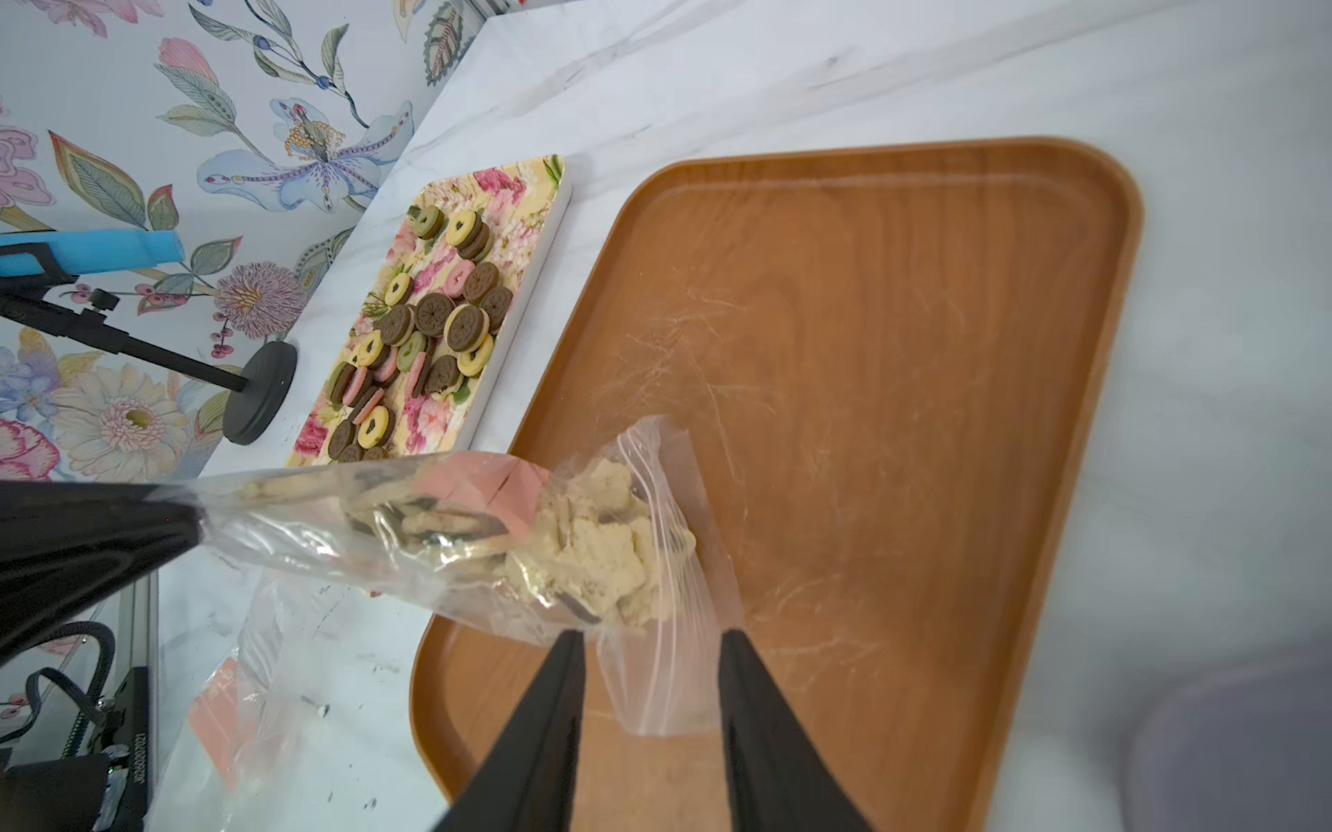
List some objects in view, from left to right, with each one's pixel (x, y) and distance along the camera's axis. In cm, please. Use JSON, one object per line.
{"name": "floral rectangular tray", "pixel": [522, 204], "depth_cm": 35.9}
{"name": "brown wooden tray", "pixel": [883, 368], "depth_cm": 17.4}

